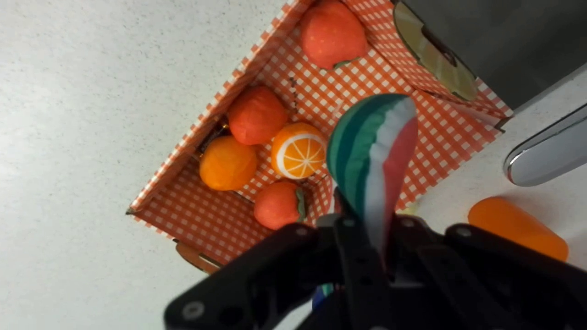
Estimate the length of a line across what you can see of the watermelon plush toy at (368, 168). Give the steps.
True size ≈ 3.5 cm
Endpoints: (327, 157), (403, 178)
Size in the image = √((403 - 327)² + (178 - 157)²) = 79 px
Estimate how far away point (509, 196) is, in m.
0.404
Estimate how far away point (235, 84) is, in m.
0.240
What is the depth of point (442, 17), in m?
0.307
